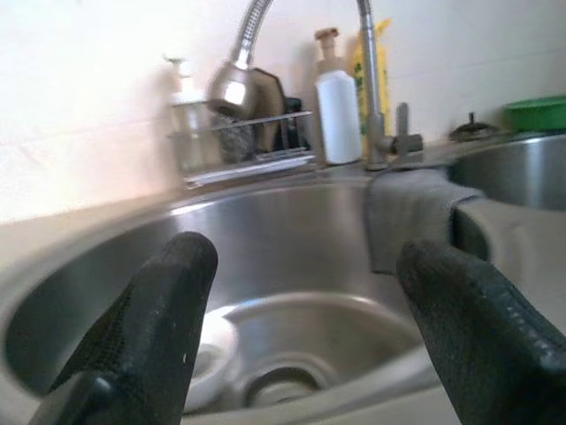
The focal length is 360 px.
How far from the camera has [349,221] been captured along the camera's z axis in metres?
0.454

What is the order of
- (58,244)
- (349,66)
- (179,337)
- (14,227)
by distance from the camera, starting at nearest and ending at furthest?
1. (179,337)
2. (58,244)
3. (14,227)
4. (349,66)

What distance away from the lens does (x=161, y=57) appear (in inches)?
20.04

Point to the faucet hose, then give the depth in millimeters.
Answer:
[252, 34], 319 millimeters

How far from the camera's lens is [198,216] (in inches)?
18.05

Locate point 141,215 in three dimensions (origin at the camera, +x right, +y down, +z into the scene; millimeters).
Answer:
(-177, 5, 439)

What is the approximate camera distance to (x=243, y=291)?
0.471 metres

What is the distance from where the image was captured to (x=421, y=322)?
0.091 meters

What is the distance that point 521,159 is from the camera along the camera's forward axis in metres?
0.531

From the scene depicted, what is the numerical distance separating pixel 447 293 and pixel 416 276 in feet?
0.047

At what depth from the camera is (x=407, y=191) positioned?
0.378 metres

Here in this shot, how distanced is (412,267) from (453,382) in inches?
1.07

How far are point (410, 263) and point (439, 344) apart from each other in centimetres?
2.1

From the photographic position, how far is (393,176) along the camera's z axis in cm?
42.1

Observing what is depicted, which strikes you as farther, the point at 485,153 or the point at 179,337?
the point at 485,153

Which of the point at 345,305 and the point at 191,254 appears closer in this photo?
the point at 191,254

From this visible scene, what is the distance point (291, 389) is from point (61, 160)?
444 mm

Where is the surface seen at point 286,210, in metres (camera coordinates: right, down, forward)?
(0.003, -0.002, 0.479)
